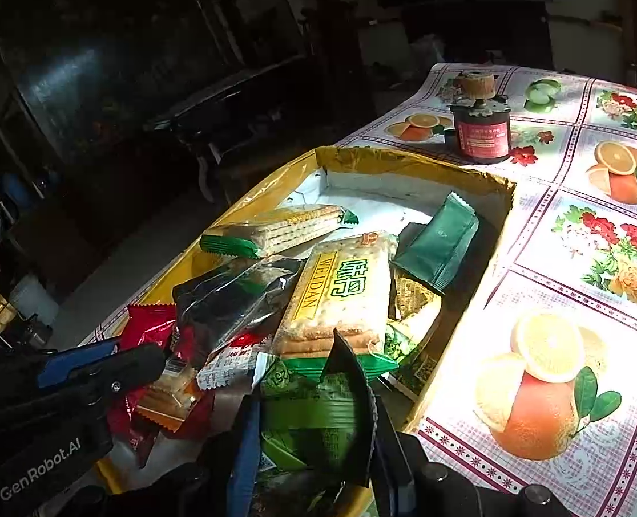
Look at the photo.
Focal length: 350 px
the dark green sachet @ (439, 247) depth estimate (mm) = 189
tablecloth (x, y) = (601, 327)
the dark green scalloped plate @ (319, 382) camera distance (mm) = no dark green scalloped plate visible
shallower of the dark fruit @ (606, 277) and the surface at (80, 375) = no dark fruit visible
